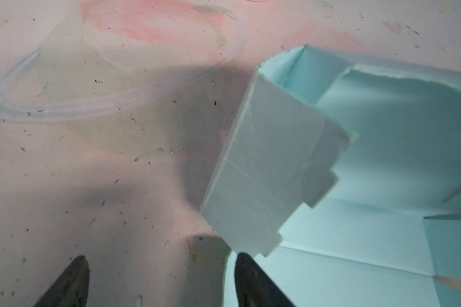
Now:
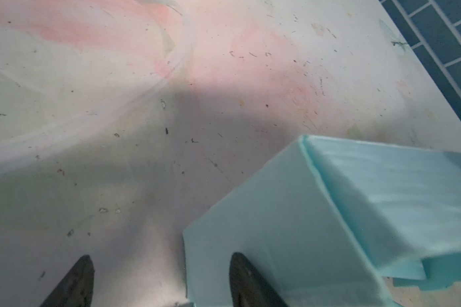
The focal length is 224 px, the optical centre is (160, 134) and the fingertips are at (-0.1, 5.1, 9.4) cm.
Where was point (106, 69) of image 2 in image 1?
[170, 57]
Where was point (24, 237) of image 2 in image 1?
[107, 155]
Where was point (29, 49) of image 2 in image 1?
[119, 44]
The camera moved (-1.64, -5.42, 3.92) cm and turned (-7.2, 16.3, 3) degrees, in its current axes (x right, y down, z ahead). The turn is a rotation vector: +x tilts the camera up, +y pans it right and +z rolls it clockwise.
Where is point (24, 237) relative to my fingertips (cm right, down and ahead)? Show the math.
Match in image 1: (107, 155)
Lens distortion: small
With the camera's turn undone = (107, 155) rotated by (7.2, -16.3, -3) degrees = (34, 132)
Disparity in y = 132 - 237 = -105 px
Pixels from centre = 132 - 134 = -2 px
Depth = (focal length * move down - pixels from centre * move ahead) / disparity = (224 * (-5.42) - (-2) * 3.92) / (-105) = (-1214.08 - (-7.84)) / (-105) = -1206.24 / (-105) = 11.5 cm
Right of the camera ~ -7.0 cm
Down from the camera ~ 4.9 cm
From the fingertips = (right, down, depth) - fingertips = (-7.0, 4.9, 11.5) - (-0.1, 5.1, 9.4) = (-6.9, -0.2, 2.1) cm
Between the fingers? no
